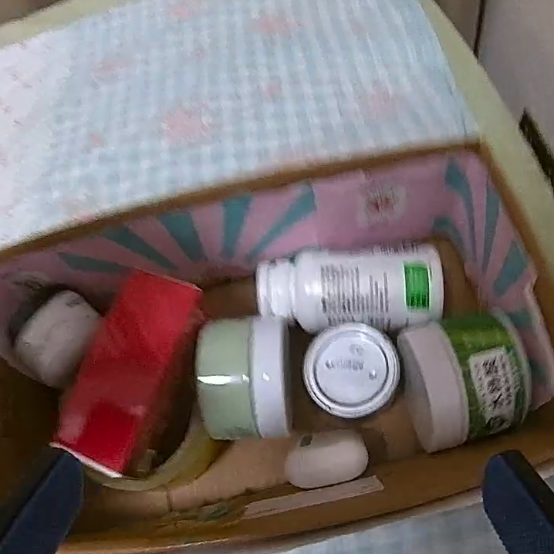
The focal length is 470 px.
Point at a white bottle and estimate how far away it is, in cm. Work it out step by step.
Position in the image: (356, 286)
Opposite edges: (255, 294), (445, 285)
Apparent span = √((445 − 255)² + (294 − 285)²) = 190 px
True span ≈ 10.7 cm
Distance = focal length × true span ÷ apparent span = 470 × 10.7 ÷ 190 = 26.5 cm
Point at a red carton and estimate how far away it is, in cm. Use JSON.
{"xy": [133, 363], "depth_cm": 21.8}
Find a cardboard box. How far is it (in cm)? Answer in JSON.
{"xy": [18, 410], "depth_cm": 26.0}
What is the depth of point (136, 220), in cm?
24.3
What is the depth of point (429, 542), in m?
0.26
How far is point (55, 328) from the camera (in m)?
0.25
